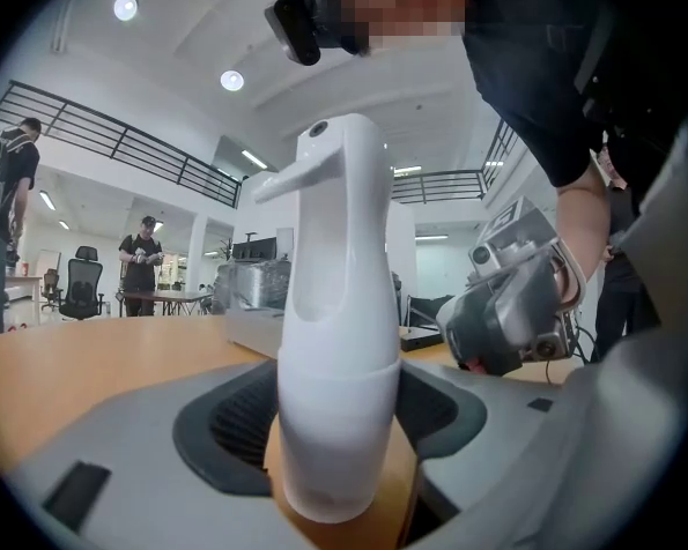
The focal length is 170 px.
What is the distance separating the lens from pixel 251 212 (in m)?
4.896

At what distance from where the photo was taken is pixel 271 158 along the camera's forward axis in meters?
6.357

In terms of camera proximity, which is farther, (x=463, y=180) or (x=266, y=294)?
(x=463, y=180)

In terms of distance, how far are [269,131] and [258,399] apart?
9.071 metres

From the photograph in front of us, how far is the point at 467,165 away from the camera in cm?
693.5

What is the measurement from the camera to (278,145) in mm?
6426

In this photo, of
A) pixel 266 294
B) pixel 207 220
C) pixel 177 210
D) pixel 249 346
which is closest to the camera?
pixel 249 346

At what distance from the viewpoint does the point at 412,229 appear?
3.210 meters

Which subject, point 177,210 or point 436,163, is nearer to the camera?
point 177,210

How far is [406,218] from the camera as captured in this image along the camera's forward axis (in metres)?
3.259

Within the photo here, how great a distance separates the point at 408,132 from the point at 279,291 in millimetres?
8200

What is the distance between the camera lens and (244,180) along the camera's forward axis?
5232mm

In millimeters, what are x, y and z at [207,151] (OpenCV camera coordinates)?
(-4505, -4131, 4040)

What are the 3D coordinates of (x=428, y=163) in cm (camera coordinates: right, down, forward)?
(434.6, -561.1, 745.0)

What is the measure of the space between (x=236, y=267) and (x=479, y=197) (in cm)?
671.6

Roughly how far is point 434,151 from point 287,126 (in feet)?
22.054

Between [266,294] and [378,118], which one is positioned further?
[378,118]

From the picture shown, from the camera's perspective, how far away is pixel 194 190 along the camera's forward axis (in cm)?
388.3

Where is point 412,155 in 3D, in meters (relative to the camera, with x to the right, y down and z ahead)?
(3.366, -5.748, 7.123)

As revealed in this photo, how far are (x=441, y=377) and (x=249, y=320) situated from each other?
0.440m

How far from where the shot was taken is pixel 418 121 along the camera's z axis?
5.265m

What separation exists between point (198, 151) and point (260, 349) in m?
6.946

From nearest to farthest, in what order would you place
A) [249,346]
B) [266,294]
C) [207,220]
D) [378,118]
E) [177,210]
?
[249,346] → [266,294] → [177,210] → [207,220] → [378,118]
